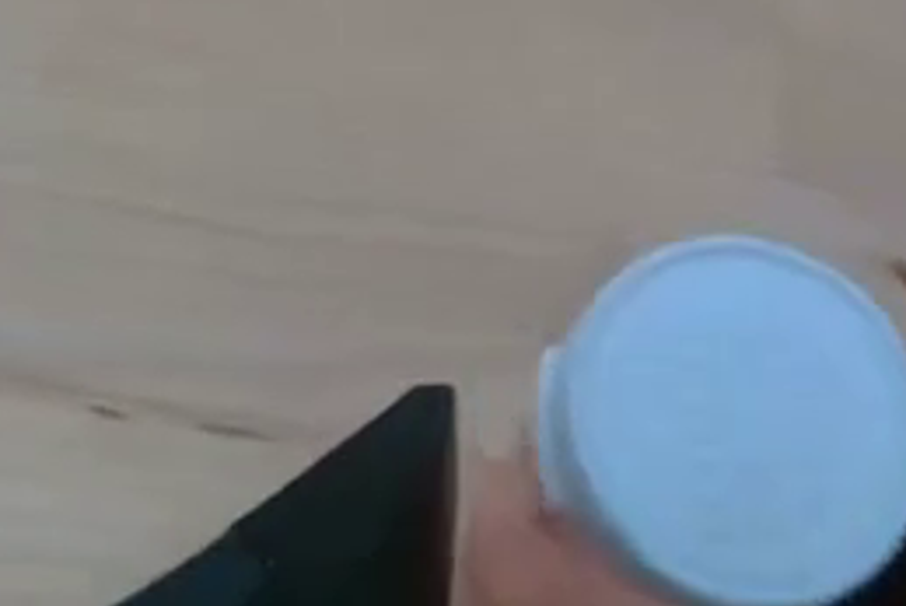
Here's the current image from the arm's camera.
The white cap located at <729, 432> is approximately 0.025 meters in width.
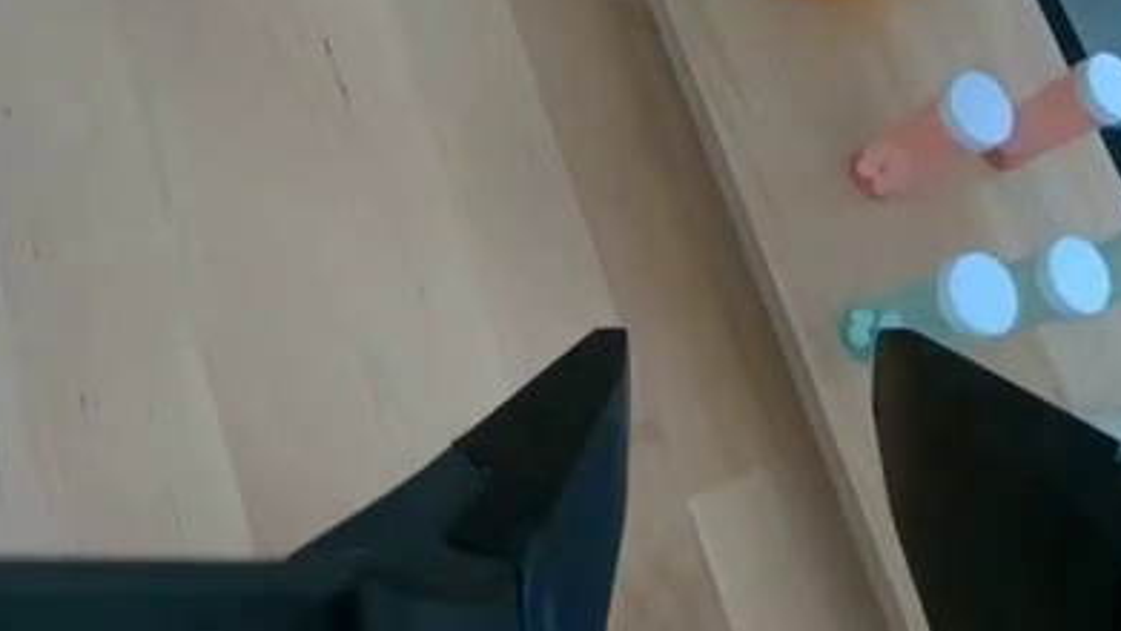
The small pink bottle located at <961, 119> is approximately 0.025 meters in width.
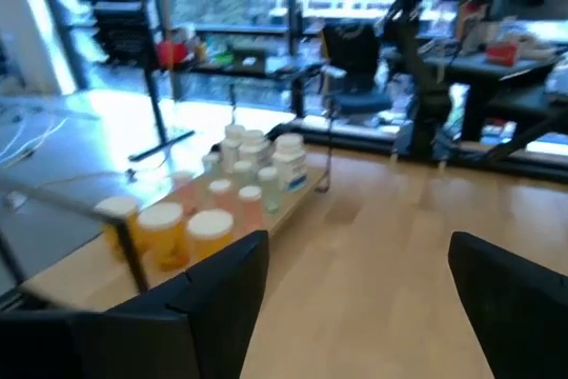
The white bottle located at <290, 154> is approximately 0.052 meters in width.
